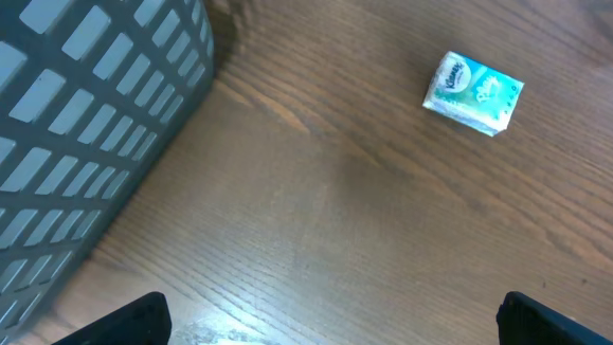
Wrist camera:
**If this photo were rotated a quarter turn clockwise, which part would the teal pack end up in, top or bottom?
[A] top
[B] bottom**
[B]

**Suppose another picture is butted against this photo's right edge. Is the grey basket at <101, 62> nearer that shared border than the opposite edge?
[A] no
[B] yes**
[A]

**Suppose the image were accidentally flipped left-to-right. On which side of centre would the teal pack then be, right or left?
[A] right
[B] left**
[B]

